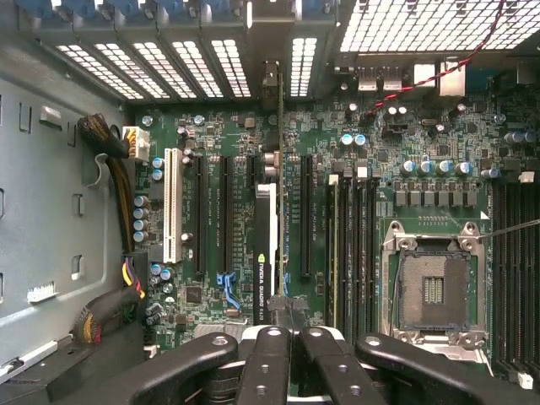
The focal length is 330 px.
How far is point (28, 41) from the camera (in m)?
0.164
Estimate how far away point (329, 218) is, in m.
0.249
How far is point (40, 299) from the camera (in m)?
0.173
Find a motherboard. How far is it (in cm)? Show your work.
Location: (394, 191)
Edge pixels: (136, 227), (504, 227)
Span in the image = 504 − 136 = 368 px
Physical span ≈ 27.9 cm
Depth = focal length × physical span / span in the image = 330 × 27.9 / 368 = 25.0 cm
